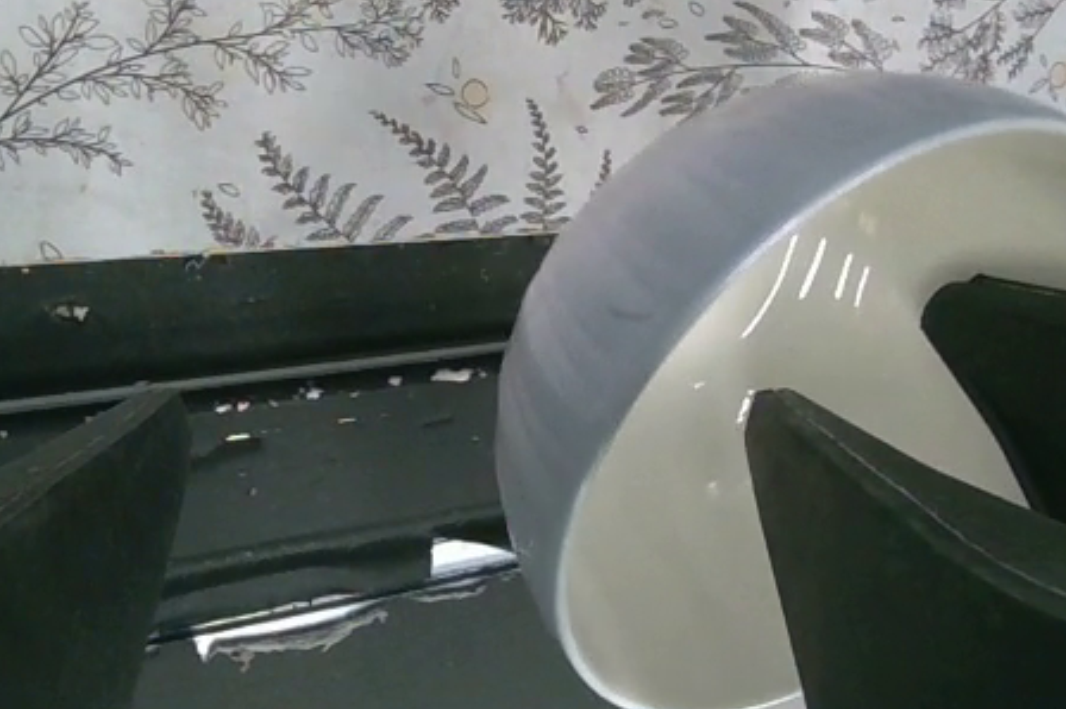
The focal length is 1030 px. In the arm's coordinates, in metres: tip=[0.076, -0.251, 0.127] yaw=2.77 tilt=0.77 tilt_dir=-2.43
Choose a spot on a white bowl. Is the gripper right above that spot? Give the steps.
White bowl: at (648, 300)
Spot straight below the gripper: (281, 251)
Error right in the picture: about 0.015 m
Error up in the picture: about 0.018 m (measured parallel to the ground, though from here the point appears below the landing spot)
Picture right, in the arm's axes = (cos(yaw), sin(yaw)) = (cos(2.77), sin(2.77)) = (-0.932, 0.363)
Picture up, in the arm's axes = (-sin(yaw), cos(yaw)) = (-0.363, -0.932)
Move = error right * picture right + error up * picture up = 0.015 * (-0.932, 0.363) + 0.018 * (-0.363, -0.932) = (-0.021, -0.011) m
Goal = tip + move = (0.076, -0.251) + (-0.021, -0.011) = (0.055, -0.262) m
Length of the move = sqrt((-0.021)^2 + (-0.011)^2) = 0.024 m
Lined up (within 0.02 m)? 0.024 >= 0.02, so no
